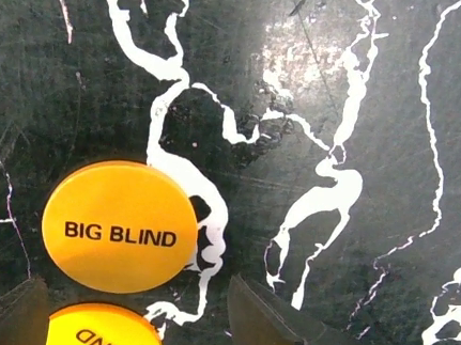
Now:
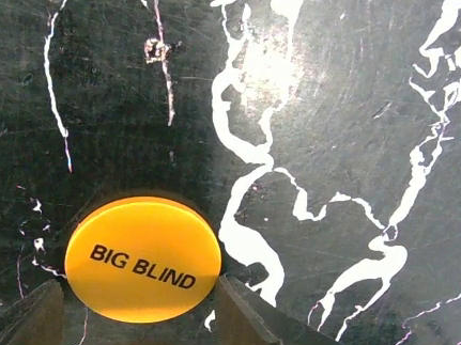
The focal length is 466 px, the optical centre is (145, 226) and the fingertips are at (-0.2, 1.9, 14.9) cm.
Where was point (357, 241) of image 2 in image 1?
[301, 166]
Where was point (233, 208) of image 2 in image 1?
[156, 134]
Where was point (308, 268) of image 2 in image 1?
[253, 201]
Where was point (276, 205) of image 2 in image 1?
[202, 127]
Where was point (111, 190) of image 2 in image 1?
[25, 120]
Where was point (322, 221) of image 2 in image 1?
[257, 144]
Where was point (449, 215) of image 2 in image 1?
[402, 129]
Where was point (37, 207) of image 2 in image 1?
out of view
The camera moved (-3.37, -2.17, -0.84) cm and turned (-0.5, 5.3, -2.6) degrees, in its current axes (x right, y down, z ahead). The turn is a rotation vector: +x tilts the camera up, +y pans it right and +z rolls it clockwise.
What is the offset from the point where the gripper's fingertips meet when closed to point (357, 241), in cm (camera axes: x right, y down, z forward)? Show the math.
Match in image 1: (301, 166)
Lens distortion: small
Corrected for the turn = (301, 166) rotated by (0.5, -5.3, 2.6) degrees = (257, 169)
Shift in x = 257 - 357 = -100 px
Pixels from centre = 257 - 145 = 112 px
Depth = (focal length · move right - pixels from centre · move ahead) / shift = (466 · (-3.37) - 112 · (-0.84)) / (-100) = (-1570.42 - (-94.08)) / (-100) = -1476.34 / (-100) = 14.8 cm
Right of the camera = (x - centre x) · depth / focal length = (357 - 145) · 14.8 / 466 = 6.7 cm
Down from the camera = (y - centre y) · depth / focal length = (241 - 226) · 14.8 / 466 = 0.5 cm
Offset = (right, down, depth) - fingertips = (6.7, 0.5, 14.8) - (-0.2, 1.9, 14.9) = (6.9, -1.4, -0.1) cm
Is that point where the fingertips would close? no
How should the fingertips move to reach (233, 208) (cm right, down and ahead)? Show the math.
Match in image 1: (156, 134)
Lens distortion: small
Corrected for the turn = (156, 134) rotated by (0.5, -5.3, 2.6) degrees = (117, 129)
Shift in x = 117 - 233 = -116 px
Pixels from centre = 117 - 145 = -28 px
Depth = (focal length · move right - pixels from centre · move ahead) / shift = (466 · (-3.37) - (-28) · (-0.84)) / (-116) = (-1570.42 - 23.52) / (-116) = -1593.94 / (-116) = 13.7 cm
Right of the camera = (x - centre x) · depth / focal length = (233 - 145) · 13.7 / 466 = 2.6 cm
Down from the camera = (y - centre y) · depth / focal length = (208 - 226) · 13.7 / 466 = -0.5 cm
Offset = (right, down, depth) - fingertips = (2.6, -0.5, 13.7) - (-0.2, 1.9, 14.9) = (2.8, -2.4, -1.2) cm
Is that point where the fingertips would close? no
